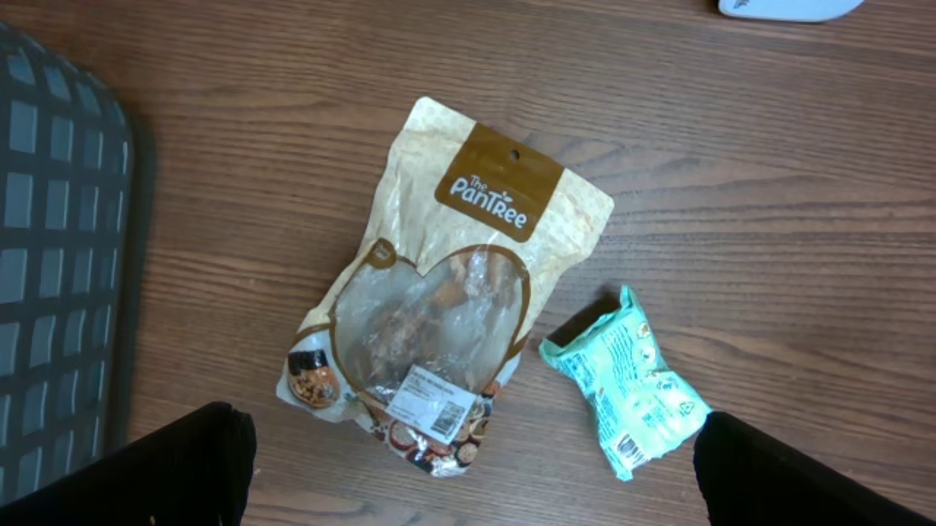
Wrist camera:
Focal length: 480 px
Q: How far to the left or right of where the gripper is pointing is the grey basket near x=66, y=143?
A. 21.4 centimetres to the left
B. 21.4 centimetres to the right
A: A.
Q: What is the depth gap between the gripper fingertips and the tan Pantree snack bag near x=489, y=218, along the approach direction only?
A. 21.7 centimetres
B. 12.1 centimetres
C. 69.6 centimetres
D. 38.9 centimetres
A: A.
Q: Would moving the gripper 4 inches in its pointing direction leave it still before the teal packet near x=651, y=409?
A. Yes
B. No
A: A.
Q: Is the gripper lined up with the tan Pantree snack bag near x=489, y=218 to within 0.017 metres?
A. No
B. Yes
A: A.
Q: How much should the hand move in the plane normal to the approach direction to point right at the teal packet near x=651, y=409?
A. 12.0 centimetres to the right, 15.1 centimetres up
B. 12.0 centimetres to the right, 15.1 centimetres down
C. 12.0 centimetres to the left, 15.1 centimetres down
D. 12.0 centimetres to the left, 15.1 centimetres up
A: B.
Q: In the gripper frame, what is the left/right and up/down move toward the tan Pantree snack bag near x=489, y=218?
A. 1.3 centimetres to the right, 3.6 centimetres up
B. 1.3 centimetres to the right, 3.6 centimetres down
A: B.
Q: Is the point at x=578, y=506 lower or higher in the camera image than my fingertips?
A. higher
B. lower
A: B.
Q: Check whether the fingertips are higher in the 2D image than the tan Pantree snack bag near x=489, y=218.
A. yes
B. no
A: B.
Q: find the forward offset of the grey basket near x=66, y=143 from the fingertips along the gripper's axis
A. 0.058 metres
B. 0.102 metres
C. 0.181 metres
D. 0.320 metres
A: C.
